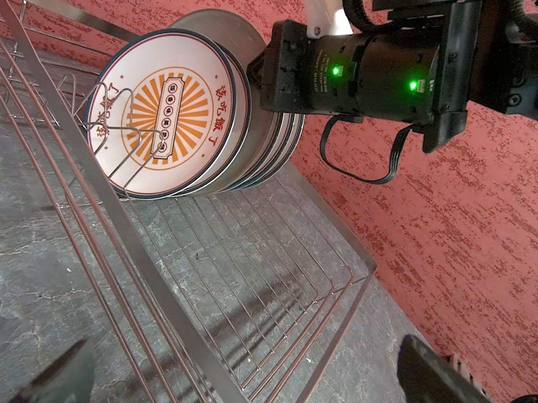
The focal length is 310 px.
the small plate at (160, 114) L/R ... Left.
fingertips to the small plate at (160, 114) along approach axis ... 27 centimetres.
